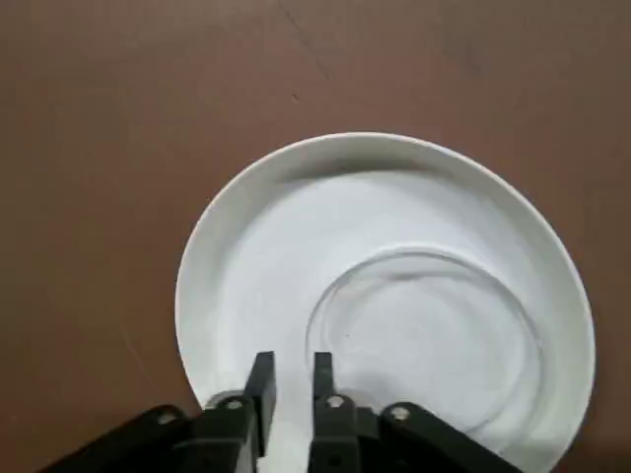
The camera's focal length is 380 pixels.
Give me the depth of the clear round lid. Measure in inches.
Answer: Judging by eye, the clear round lid is 6.9 inches from the camera.
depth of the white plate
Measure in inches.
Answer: In this image, the depth of the white plate is roughly 7.8 inches.
